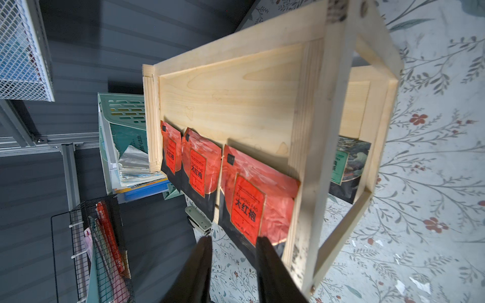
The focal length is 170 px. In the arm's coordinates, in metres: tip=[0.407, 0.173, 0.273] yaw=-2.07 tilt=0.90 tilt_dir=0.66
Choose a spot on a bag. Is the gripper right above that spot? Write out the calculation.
Bag: at (258, 192)
Going straight down, the gripper lands at: (277, 220)
Error right in the picture ≈ -0.020 m
Error up in the picture ≈ 0.013 m
Picture right, in the arm's axes = (cos(yaw), sin(yaw)) = (cos(-2.07), sin(-2.07)) = (-0.479, -0.878)
Picture up, in the arm's axes = (-sin(yaw), cos(yaw)) = (0.878, -0.479)
Move = error right × picture right + error up × picture up = -0.020 × (-0.479, -0.878) + 0.013 × (0.878, -0.479) = (0.021, 0.011) m
Target = tip + move = (0.407, 0.173) + (0.021, 0.011) = (0.428, 0.184) m
Distance to move = √(0.021² + 0.011²) = 0.024 m
Lined up (within 0.02 m)? 0.024 ≥ 0.02, so no
